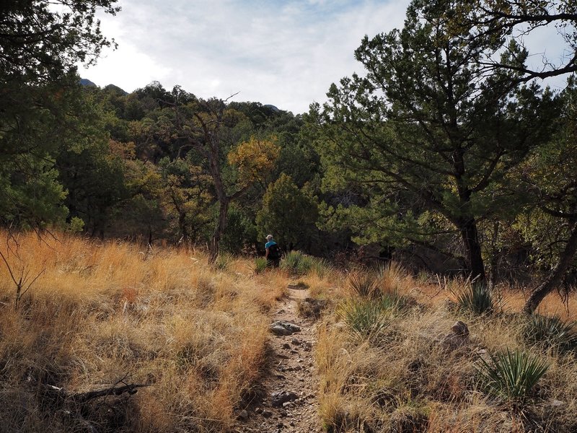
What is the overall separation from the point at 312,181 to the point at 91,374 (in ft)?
89.0

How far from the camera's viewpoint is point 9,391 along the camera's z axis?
2.88 metres

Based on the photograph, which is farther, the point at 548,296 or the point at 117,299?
the point at 548,296

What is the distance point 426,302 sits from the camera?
641 cm

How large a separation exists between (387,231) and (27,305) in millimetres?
7289

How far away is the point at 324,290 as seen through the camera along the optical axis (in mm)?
7973

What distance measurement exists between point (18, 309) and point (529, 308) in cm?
762

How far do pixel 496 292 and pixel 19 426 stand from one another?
7491 millimetres

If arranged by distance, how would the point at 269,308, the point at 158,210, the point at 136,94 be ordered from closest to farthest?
the point at 269,308 → the point at 158,210 → the point at 136,94

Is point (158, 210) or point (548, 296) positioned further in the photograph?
point (158, 210)

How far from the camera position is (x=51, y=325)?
13.1ft

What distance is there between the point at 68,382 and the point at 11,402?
46cm

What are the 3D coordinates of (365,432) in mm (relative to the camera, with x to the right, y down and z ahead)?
(689, 1938, 3283)

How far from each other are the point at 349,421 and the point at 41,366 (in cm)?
283

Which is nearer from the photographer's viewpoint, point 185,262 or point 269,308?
point 269,308

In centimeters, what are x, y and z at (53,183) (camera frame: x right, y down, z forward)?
(-773, -108, 1201)

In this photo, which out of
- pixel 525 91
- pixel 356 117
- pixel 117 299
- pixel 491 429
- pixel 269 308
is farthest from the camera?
pixel 356 117

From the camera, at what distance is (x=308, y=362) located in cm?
468

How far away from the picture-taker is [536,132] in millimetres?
7531

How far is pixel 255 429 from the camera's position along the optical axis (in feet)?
11.2

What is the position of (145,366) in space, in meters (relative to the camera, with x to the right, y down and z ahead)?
(-1.43, 1.50, 3.64)

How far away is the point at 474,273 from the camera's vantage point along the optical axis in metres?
9.27

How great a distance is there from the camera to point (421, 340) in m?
4.47
